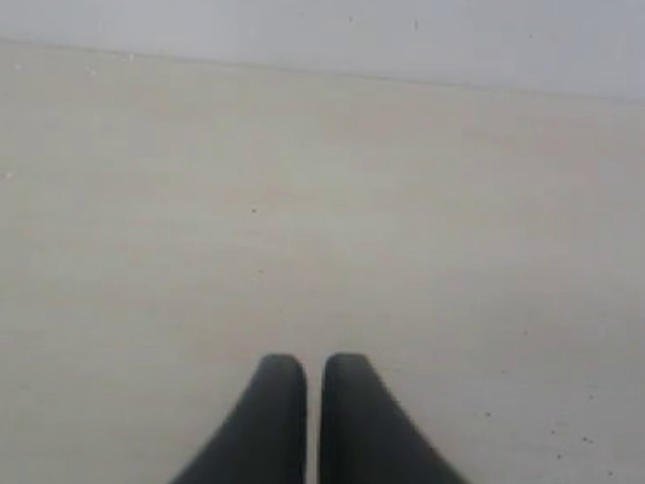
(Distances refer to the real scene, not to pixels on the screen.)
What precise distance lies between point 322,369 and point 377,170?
0.458 metres

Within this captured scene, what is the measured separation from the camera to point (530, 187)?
1.860 feet

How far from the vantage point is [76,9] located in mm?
649

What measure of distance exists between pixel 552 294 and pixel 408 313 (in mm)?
87

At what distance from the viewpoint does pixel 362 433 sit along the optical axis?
0.303ft

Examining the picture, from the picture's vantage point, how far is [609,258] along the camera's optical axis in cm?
50.6

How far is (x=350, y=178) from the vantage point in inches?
21.50

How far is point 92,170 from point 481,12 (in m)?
0.333

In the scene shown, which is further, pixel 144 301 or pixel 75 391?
pixel 144 301

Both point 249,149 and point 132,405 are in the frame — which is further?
point 249,149

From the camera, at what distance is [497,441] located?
0.370m

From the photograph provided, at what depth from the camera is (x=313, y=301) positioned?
43.5 cm

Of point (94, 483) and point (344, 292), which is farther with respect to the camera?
point (344, 292)

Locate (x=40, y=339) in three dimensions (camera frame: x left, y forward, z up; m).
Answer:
(0.128, 0.388, -0.044)

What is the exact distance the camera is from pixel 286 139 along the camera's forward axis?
1.904 feet

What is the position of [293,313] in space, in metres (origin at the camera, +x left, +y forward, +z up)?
(0.015, 0.425, -0.036)

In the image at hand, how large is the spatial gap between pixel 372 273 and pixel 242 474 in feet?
1.247

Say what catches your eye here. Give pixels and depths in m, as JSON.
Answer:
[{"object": "table", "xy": [30, 199], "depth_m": 0.481}]
